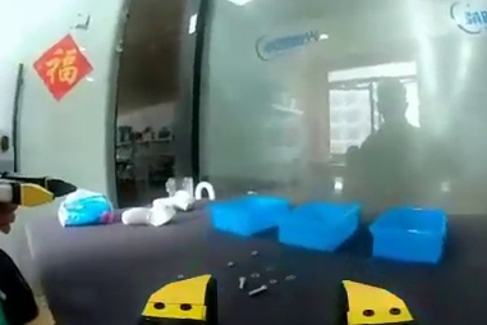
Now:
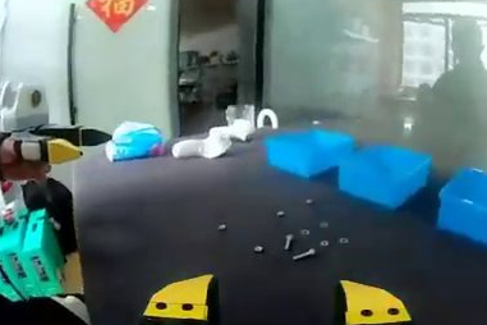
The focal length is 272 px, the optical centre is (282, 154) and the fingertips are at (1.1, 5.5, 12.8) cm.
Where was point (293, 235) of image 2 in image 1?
[245, 278]
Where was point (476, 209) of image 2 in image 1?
[404, 234]
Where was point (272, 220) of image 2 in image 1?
[225, 269]
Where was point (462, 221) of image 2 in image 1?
[393, 248]
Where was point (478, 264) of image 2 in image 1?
[414, 277]
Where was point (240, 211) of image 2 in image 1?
[194, 264]
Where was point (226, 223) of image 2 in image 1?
[183, 274]
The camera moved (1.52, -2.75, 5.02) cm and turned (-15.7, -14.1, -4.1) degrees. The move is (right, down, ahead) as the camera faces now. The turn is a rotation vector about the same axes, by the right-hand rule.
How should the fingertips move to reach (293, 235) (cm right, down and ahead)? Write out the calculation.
Same point in image 1: (245, 278)
Lens distortion: too large to triangulate
Estimated depth ≈ 30.8 cm
Right of the camera ≈ 1.2 cm
Down from the camera ≈ 9.6 cm
From the fingertips = (right, down, depth) - fingertips = (1.2, 9.6, 30.8) - (1.1, 5.5, 12.8) = (0.1, 4.1, 18.0) cm
Between the fingers? no
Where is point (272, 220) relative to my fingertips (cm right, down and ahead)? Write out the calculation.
Same point in image 1: (225, 269)
Lens distortion: too large to triangulate
Estimated depth ≈ 34.1 cm
Right of the camera ≈ -1.3 cm
Down from the camera ≈ 8.6 cm
From the fingertips = (right, down, depth) - fingertips = (-1.3, 8.6, 34.1) - (1.1, 5.5, 12.8) = (-2.4, 3.1, 21.3) cm
Between the fingers? no
